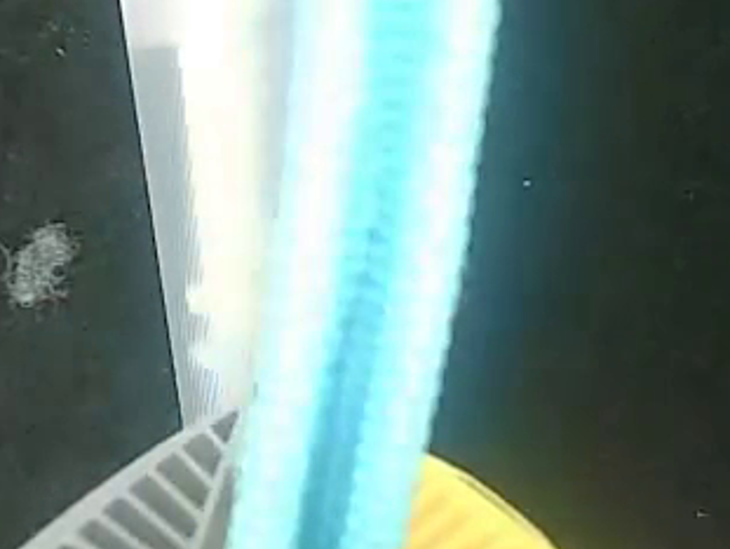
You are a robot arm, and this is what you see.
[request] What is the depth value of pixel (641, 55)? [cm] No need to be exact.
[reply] Approximately 20 centimetres.
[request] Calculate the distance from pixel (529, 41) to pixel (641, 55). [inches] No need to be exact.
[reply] 1 inch
